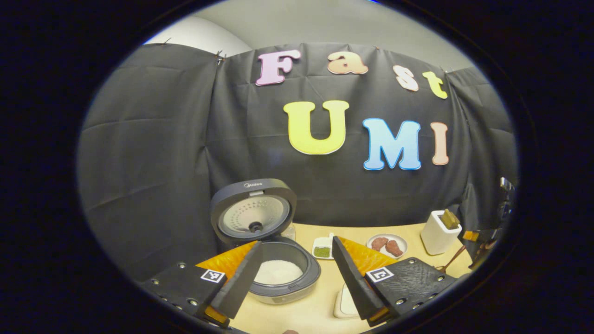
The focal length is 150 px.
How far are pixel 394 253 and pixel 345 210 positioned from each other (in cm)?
40.5

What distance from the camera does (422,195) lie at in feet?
2.227

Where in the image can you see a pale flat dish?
(345, 304)

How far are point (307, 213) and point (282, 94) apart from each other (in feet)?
2.704

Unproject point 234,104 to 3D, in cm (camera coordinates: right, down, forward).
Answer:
(-42.6, -50.9, 83.6)

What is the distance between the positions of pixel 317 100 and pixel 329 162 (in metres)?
0.401

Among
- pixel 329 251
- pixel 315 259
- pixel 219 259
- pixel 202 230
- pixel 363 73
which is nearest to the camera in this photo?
pixel 219 259

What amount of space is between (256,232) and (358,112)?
0.807 metres

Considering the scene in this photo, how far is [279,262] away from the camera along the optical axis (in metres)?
0.446

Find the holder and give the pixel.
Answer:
[438, 234]

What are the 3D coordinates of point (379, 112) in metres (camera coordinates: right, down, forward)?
(0.454, -0.368, 0.680)

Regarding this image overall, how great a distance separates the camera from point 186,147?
70.8cm

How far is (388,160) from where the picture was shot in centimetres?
70.7

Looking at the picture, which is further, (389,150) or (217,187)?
(217,187)

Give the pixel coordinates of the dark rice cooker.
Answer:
(283, 290)

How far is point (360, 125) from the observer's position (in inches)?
28.31

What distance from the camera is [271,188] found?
13.40 inches

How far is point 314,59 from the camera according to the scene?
699mm

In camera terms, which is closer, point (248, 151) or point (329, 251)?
point (329, 251)

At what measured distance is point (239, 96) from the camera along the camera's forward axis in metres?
0.824
